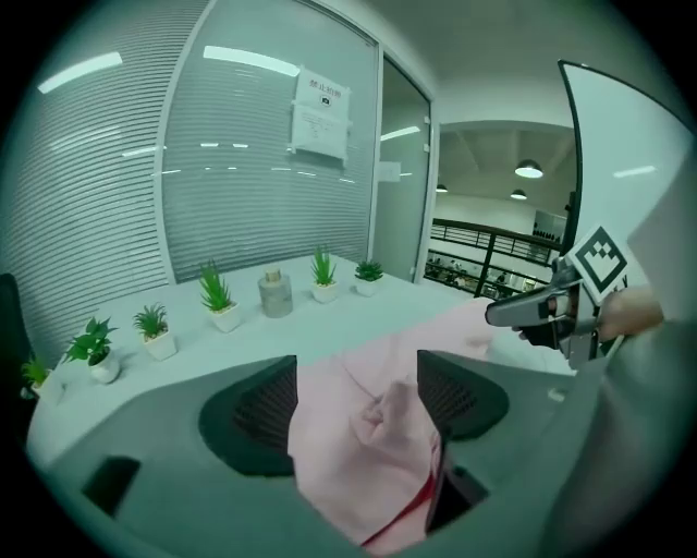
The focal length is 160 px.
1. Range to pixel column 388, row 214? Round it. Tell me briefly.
Around 1.5 m.
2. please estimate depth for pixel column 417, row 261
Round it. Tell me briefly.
Estimated at 1.9 m.
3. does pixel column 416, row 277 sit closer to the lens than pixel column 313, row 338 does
No
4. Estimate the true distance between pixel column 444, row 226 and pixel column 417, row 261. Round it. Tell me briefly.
Somewhere around 0.6 m.
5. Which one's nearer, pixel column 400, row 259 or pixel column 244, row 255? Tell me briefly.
Going with pixel column 244, row 255.
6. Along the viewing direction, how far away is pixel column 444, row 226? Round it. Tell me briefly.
Looks like 1.9 m.
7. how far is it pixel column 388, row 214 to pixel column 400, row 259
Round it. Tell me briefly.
Approximately 0.5 m.
